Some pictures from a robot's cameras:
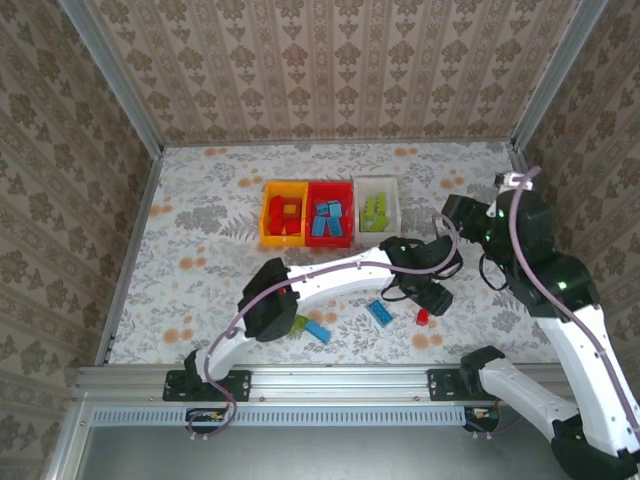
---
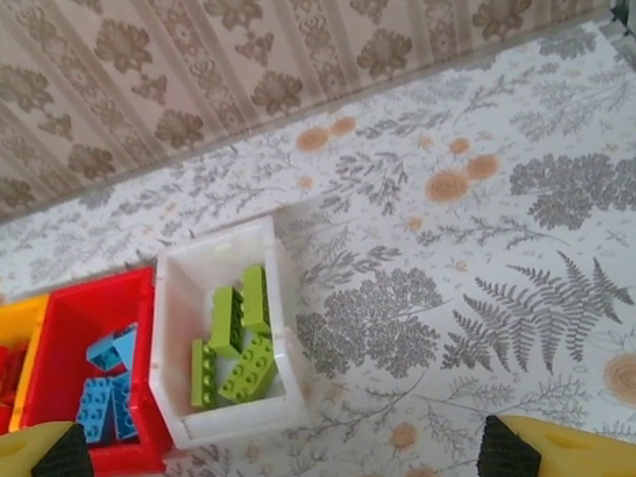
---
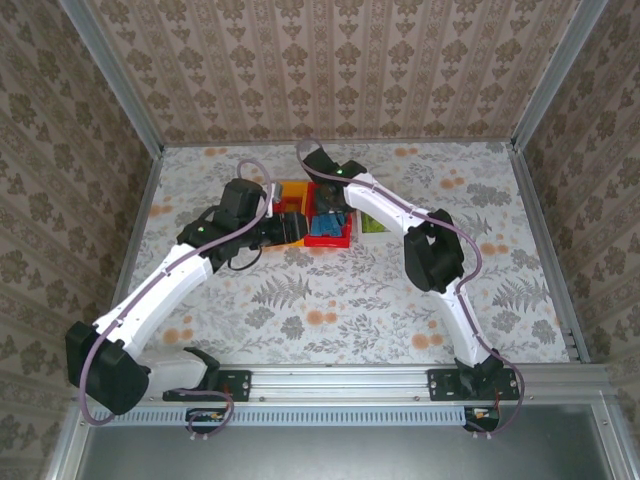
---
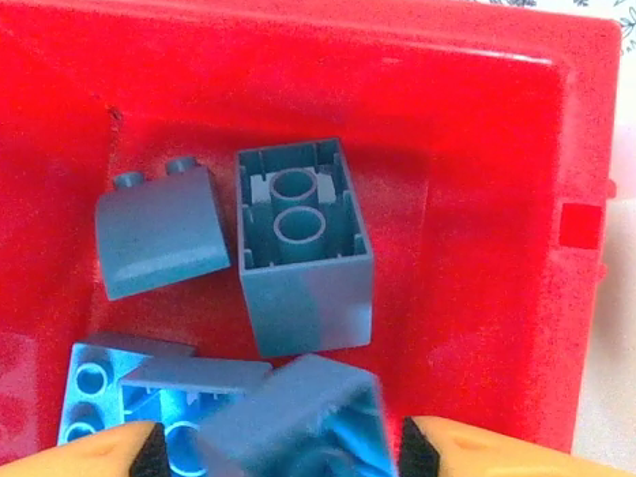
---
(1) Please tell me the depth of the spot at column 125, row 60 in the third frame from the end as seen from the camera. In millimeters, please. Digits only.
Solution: 614
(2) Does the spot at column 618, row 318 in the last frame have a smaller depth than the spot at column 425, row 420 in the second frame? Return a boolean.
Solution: true
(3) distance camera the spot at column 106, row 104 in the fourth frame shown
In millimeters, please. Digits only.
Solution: 147
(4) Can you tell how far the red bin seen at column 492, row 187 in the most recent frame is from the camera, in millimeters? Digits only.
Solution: 116
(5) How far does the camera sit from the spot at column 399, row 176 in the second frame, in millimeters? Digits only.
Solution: 576
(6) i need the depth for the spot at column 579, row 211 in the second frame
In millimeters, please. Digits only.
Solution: 492
